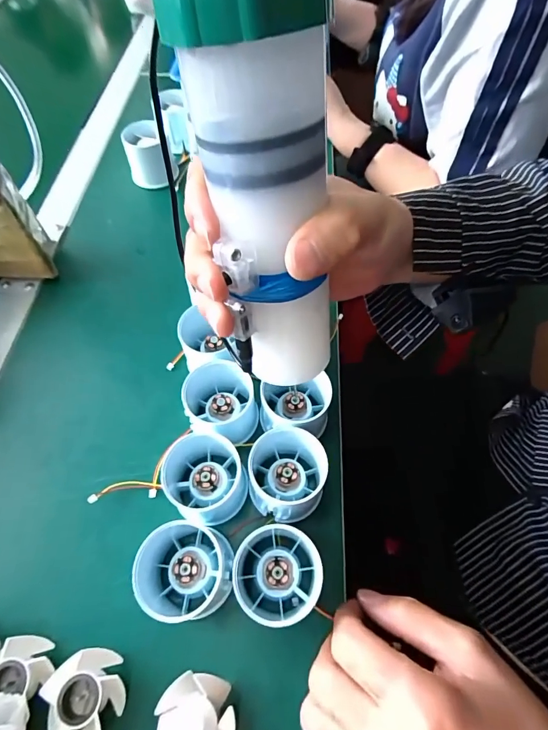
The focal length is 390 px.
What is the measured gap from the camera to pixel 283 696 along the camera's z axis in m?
0.243

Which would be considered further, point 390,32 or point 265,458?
point 390,32

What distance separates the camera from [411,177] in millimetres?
503

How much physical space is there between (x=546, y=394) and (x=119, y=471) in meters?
0.513

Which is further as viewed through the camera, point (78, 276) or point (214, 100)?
point (78, 276)

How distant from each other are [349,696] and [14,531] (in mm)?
247

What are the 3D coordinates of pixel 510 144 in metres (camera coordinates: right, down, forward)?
(0.233, -0.219, 0.383)

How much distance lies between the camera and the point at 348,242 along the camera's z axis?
0.540 feet

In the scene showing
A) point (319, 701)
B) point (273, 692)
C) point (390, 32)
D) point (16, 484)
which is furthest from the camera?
point (390, 32)

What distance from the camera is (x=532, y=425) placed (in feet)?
1.524

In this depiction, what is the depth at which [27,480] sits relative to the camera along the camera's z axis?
0.305 metres

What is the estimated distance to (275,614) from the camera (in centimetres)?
25.5

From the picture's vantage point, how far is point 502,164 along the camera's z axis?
394mm

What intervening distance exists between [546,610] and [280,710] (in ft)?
0.884

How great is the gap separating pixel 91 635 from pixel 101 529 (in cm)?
6.4

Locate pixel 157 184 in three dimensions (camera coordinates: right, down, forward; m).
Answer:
(-0.140, -0.217, 0.463)

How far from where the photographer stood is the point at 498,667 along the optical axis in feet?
0.661

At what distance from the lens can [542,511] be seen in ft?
1.245

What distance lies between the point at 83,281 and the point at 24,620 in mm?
295

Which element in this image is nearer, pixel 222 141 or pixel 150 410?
pixel 222 141

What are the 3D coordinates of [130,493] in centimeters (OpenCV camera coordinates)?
(-10.8, 9.6, 29.5)

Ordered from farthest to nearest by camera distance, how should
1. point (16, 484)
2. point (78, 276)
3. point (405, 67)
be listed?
point (405, 67)
point (78, 276)
point (16, 484)

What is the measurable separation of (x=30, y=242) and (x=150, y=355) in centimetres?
14.8
